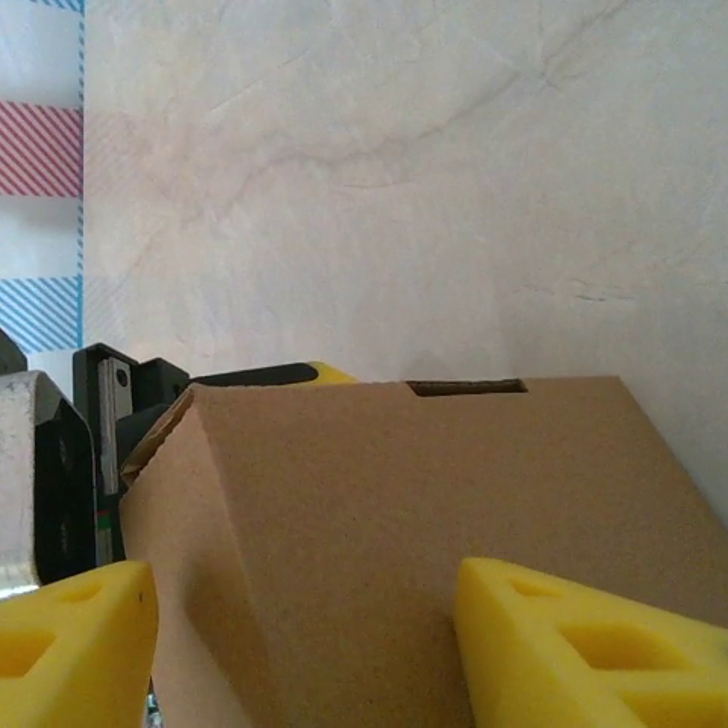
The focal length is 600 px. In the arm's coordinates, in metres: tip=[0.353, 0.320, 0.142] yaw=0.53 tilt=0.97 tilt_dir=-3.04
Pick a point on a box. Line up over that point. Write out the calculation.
Box: pixel (307, 522)
Going straight down, the gripper lands at: (597, 480)
Offset right in the picture ≈ -0.002 m
Offset up in the picture ≈ 0.009 m (measured parallel to the ground, though from here the point appears below the landing spot)
Picture right, in the arm's axes = (cos(yaw), sin(yaw)) = (cos(0.53), sin(0.53)) = (0.863, 0.506)
Picture up, in the arm's axes = (-sin(yaw), cos(yaw)) = (-0.506, 0.863)
Move = offset right × picture right + offset up × picture up = -0.002 × (0.863, 0.506) + 0.009 × (-0.506, 0.863) = (-0.006, 0.007) m
Target = tip + move = (0.353, 0.320) + (-0.006, 0.007) = (0.347, 0.327) m
Distance to move = √((-0.006)² + 0.007²) = 0.009 m
Lined up to begin with (within 0.02 m)? 0.009 < 0.02, so yes
